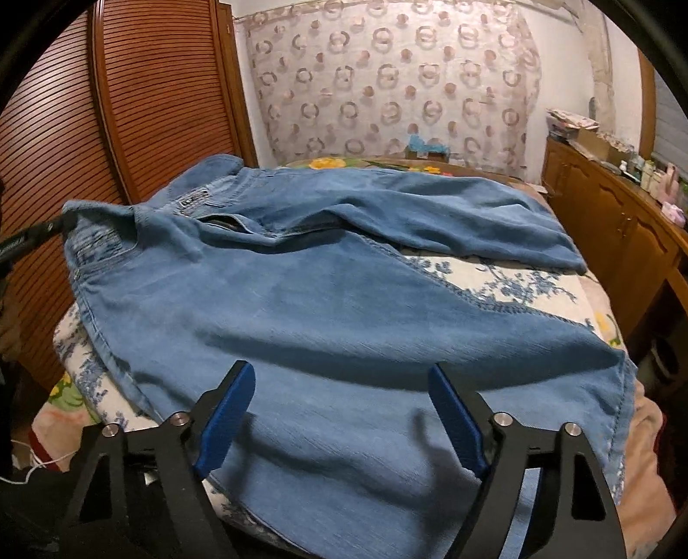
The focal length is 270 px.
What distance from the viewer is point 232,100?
110.1 cm

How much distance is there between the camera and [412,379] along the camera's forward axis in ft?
0.427

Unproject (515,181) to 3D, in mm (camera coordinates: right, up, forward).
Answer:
(902, 533, 1172)

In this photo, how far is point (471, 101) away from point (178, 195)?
2.006 metres

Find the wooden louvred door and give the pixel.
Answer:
[161, 86]

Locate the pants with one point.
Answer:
(344,311)

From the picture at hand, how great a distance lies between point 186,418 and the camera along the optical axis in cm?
6.6

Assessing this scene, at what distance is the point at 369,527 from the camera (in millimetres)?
74

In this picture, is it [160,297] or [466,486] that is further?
[160,297]

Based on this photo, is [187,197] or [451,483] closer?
[451,483]

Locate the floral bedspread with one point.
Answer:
(495,276)

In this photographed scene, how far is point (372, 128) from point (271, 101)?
855 millimetres

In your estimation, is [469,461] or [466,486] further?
[466,486]

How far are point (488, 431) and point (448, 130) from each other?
83.67 inches

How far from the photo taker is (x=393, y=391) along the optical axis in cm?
12.8

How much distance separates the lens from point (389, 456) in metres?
0.095

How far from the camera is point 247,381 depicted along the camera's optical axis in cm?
9.9

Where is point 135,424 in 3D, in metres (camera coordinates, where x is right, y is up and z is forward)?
(-0.126, -0.084, 0.111)

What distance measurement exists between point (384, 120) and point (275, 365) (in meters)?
2.084

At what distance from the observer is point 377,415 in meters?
0.115
